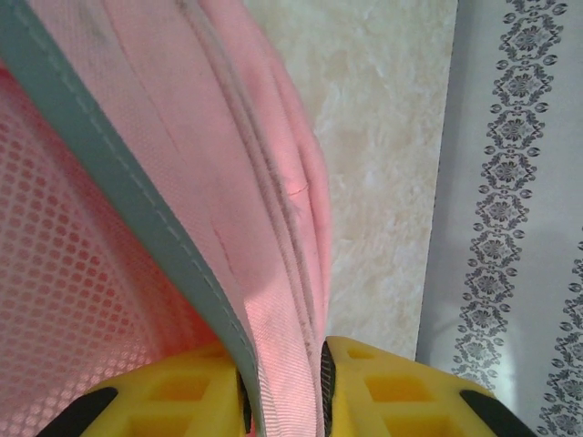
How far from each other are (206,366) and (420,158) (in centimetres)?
45.0

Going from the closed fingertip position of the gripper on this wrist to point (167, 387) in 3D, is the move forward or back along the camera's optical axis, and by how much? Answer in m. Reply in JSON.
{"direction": "back", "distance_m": 0.022}

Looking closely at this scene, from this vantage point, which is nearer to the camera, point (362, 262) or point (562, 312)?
point (362, 262)

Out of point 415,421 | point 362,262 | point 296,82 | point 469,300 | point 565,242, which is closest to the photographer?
point 415,421

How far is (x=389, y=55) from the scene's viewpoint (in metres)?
0.366

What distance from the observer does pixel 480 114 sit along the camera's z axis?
530 millimetres

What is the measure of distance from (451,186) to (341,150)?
32.3 cm

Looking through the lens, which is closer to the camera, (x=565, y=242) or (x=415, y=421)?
(x=415, y=421)

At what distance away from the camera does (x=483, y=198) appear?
0.548m

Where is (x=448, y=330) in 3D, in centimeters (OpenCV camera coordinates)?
(28.4, 19.1, 62.0)

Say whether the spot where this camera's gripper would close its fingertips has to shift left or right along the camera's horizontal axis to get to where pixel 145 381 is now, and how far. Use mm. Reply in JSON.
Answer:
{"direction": "left", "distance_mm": 27}

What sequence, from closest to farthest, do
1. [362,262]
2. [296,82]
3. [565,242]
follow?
[296,82] < [362,262] < [565,242]

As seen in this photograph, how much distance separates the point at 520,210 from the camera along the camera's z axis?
0.516 metres

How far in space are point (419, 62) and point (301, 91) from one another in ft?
0.692

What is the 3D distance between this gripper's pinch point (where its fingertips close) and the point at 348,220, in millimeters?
282

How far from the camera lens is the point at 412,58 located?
1.314ft

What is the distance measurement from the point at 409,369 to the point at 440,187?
57.1 cm

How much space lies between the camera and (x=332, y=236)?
1.151ft

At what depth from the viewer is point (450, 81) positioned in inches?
21.66

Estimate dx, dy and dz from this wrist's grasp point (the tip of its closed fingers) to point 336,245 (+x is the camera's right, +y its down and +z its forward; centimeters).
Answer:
(5.0, -1.1, 26.4)

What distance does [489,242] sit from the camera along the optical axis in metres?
0.552

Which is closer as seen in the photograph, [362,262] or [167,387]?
[167,387]

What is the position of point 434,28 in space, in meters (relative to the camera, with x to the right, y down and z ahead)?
(0.180, -0.233, 0.428)

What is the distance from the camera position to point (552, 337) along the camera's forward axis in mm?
515

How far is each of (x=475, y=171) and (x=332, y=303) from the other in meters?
0.342

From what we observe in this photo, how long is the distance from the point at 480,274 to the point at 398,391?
1.892ft

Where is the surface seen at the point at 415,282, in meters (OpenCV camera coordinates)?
(0.193, 0.091, 0.529)
